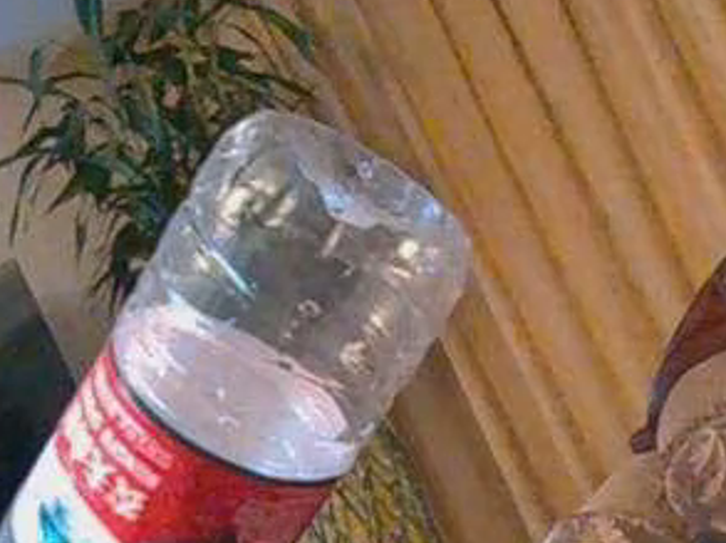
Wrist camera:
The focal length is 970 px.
From the camera, how far is point <573, 55>? Report lengths in cm. A rough figure will do. -> 243 centimetres.
From the camera, how far is point <415, 450>? Report lengths in cm. A rough figure will do. -> 299 centimetres.
From the camera, how far is point <633, 388>? Report lengths in cm. A rough figure will do. -> 255 centimetres.
From the camera, how far is point <707, 504>? Report lengths in cm. A rough figure will do. -> 155 centimetres.
From the camera, how far is point <407, 1>? Report lengths in cm. A rough figure will do. -> 267 centimetres.
From the camera, how far is point <531, 80>? Report lengths in cm. A rough figure will do. -> 251 centimetres.
Tell me how far into the scene point <660, 92> sits, measured from the camera. Report lengths in cm. A rough figure will do. -> 230 centimetres.
